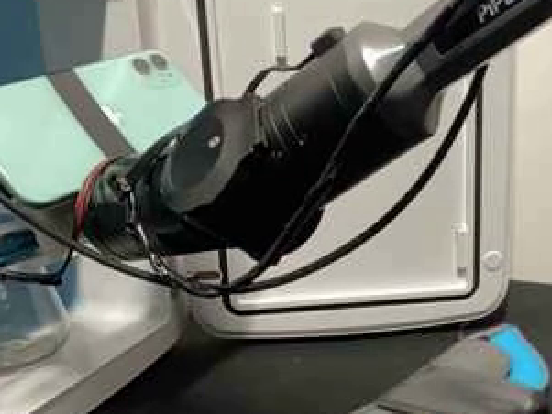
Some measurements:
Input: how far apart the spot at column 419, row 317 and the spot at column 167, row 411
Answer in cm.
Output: 22.2 centimeters or so.
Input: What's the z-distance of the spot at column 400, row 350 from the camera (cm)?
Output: Around 64.0 centimeters.
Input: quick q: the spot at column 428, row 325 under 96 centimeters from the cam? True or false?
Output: True.
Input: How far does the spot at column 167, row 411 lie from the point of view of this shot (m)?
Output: Around 0.568 meters.
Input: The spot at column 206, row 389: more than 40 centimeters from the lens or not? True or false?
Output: True.
